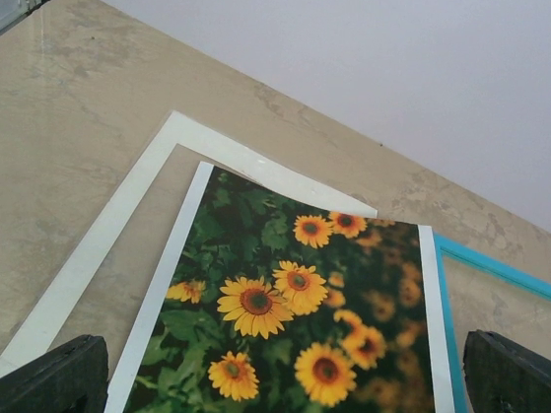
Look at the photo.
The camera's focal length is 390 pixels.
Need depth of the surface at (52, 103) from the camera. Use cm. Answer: The camera is 41.6 cm from the surface at (52, 103).
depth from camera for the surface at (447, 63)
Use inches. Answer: Its depth is about 21.3 in.
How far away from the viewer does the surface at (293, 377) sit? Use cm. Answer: About 34.5 cm from the camera.
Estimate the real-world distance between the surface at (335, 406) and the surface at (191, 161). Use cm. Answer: Roughly 30.1 cm in a straight line.
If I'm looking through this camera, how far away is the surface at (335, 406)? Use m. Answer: Roughly 0.343 m.
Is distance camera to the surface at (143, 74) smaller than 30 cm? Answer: No.
